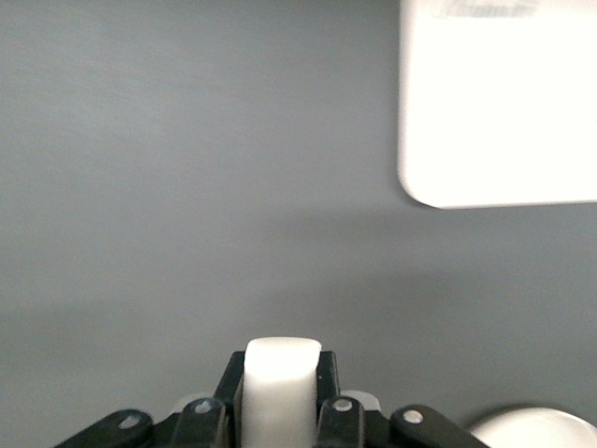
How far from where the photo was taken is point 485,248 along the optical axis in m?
0.407

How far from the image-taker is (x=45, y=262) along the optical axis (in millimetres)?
371

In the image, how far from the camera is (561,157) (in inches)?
15.50

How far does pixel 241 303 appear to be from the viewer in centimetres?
39.5

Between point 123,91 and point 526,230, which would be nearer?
point 123,91

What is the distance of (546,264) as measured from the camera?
41.7 cm

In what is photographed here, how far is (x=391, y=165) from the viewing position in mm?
383

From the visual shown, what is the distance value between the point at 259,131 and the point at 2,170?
0.218m

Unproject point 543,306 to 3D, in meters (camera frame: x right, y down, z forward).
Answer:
(0.260, 0.088, 0.427)

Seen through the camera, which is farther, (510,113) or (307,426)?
(510,113)

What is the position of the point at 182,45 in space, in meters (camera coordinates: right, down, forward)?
(-0.095, -0.148, 0.347)

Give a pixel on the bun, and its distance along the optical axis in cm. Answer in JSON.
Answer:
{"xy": [283, 386], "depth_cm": 13.0}

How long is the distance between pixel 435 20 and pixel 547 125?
0.480ft

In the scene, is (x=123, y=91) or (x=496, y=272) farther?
(x=496, y=272)

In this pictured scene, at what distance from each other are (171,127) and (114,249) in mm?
120

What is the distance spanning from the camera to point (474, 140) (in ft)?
1.253

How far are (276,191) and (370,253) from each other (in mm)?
108

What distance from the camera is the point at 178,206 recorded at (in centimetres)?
37.2
